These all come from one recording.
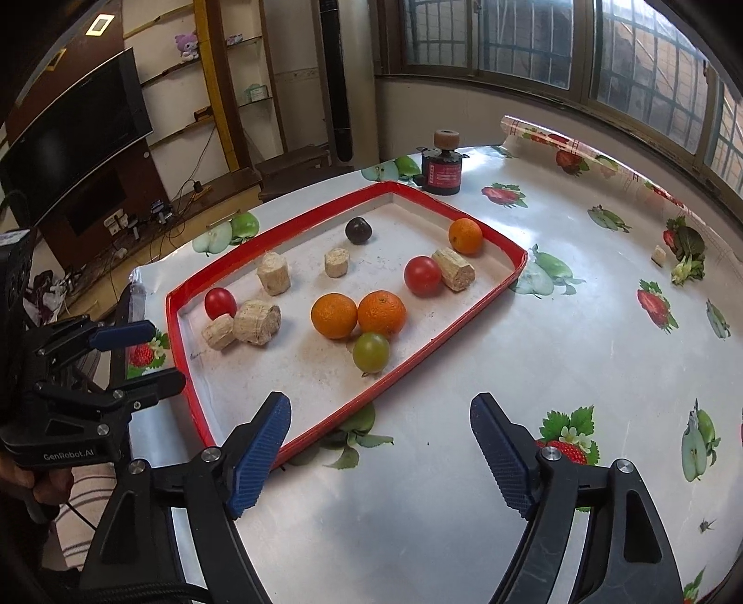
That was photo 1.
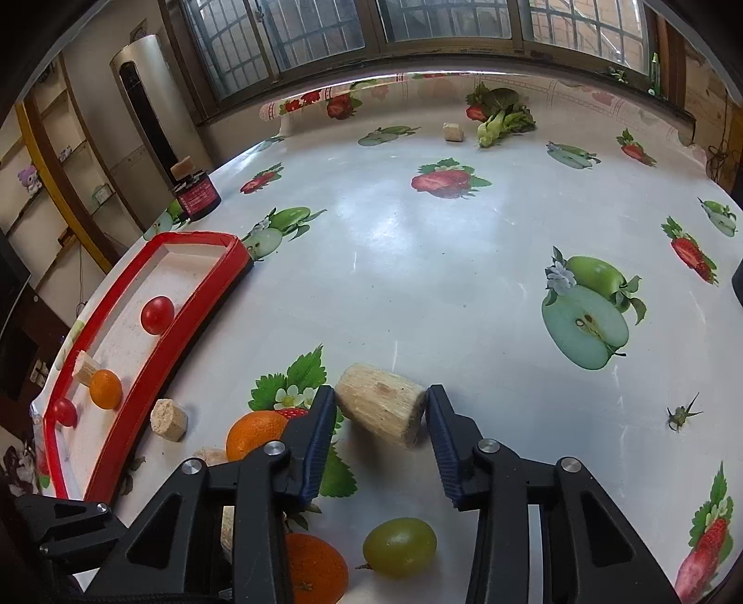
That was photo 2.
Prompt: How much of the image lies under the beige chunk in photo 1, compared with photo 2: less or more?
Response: More

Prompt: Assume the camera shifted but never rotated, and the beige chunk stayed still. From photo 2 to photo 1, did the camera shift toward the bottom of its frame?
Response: Yes

